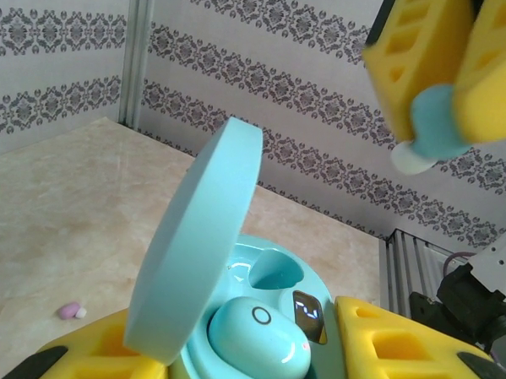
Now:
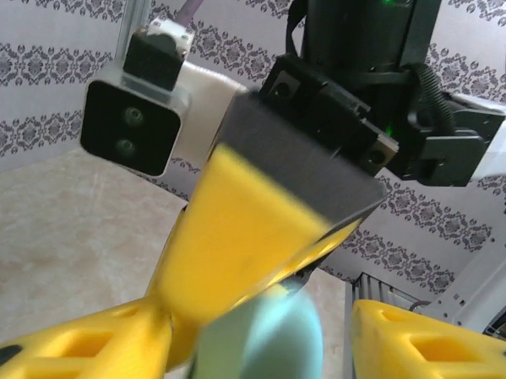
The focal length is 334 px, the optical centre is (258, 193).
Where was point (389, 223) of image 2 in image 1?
[424, 175]
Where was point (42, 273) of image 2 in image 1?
[77, 236]
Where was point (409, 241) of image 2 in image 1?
[445, 194]
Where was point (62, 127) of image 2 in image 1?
[83, 96]
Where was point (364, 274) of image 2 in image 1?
[398, 231]
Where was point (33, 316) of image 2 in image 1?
[72, 276]
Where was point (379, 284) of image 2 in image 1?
[414, 239]
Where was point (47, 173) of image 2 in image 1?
[73, 143]
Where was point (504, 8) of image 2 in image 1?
out of view
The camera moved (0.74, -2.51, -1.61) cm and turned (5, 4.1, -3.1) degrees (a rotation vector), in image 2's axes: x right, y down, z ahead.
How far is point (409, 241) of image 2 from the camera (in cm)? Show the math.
Match in image 1: (445, 194)
Lens distortion: small
Without the rotation = (445, 194) rotated by (-5, -4.1, 3.1) degrees = (415, 232)
Parallax in y = 232 - 241 = -9 px, too small to triangulate
Estimated depth ≈ 75.9 cm
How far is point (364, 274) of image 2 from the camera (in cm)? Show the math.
Match in image 1: (398, 231)
Lens distortion: small
Without the rotation = (398, 231) rotated by (-5, -4.1, 3.1) degrees = (369, 266)
Parallax in y = 266 - 274 = -8 px, too small to triangulate
Estimated depth ≈ 81.2 cm
